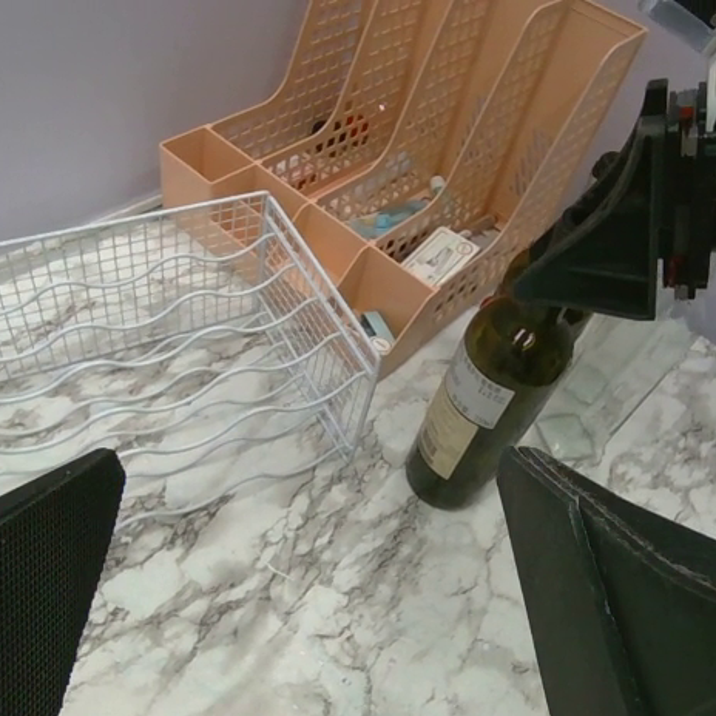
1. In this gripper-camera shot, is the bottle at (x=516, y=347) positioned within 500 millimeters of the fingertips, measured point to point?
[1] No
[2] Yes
[2] Yes
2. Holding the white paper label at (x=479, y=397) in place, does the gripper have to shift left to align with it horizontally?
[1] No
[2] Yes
[1] No
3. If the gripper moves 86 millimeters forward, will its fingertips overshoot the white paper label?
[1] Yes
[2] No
[2] No
